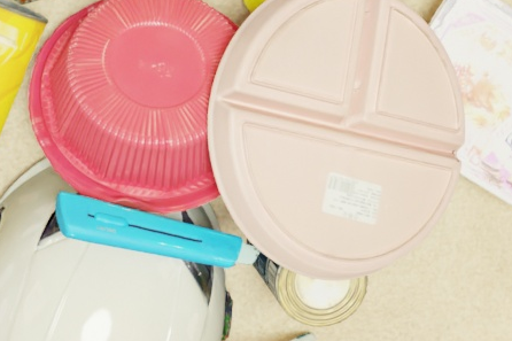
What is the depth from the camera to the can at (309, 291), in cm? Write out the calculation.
Opposite edges: (252, 264), (367, 290)
True size across the view: about 9.6 cm
Size in the image = sqrt((367 - 252)^2 + (290 - 264)^2) = 118 px
Focal length: about 1050 px
Distance from the camera = focal length * true size / size in the image = 1050 * 9.6 / 118 = 85.4 cm
